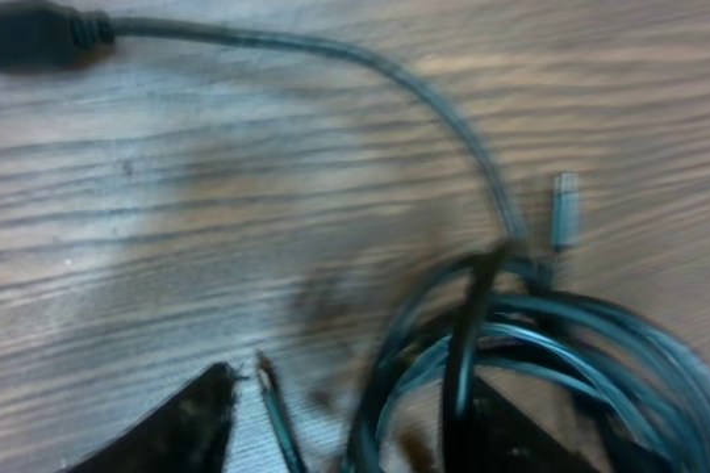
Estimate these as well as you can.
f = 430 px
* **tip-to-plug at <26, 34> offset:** Left: 4 inches; up: 3 inches; forward: 2 inches.
